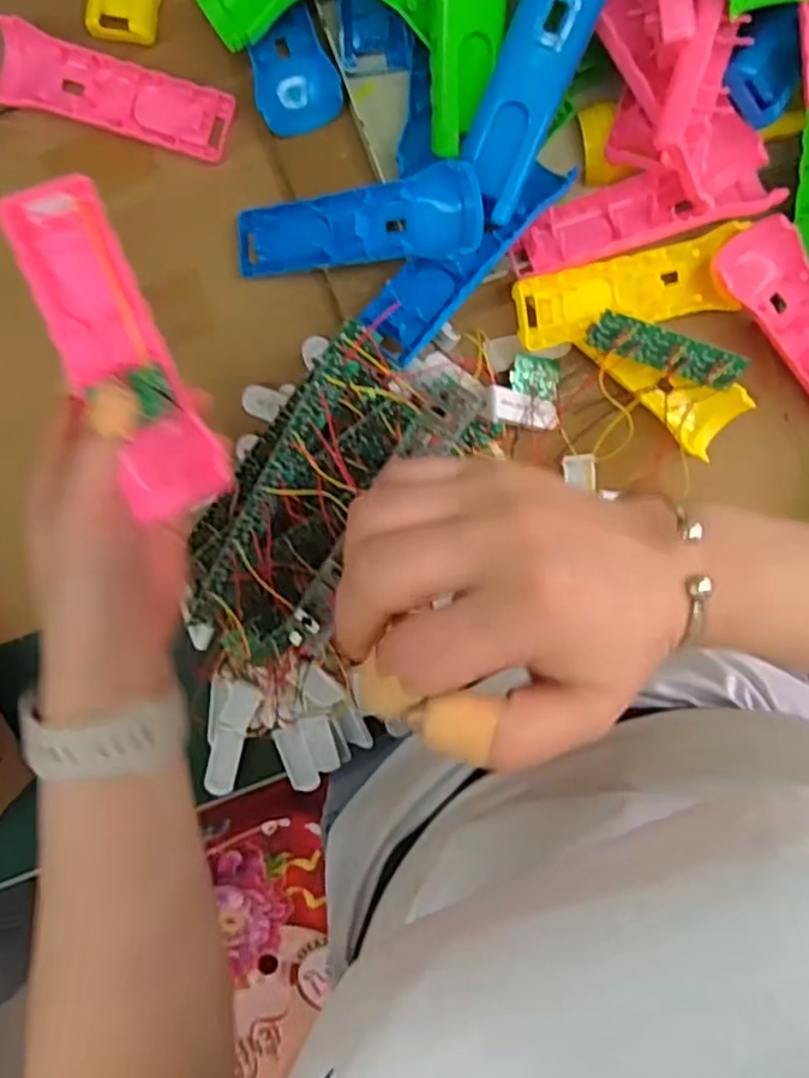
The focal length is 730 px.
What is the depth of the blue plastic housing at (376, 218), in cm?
43.7
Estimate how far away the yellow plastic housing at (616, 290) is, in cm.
44.1
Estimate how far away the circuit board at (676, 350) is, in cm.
44.6
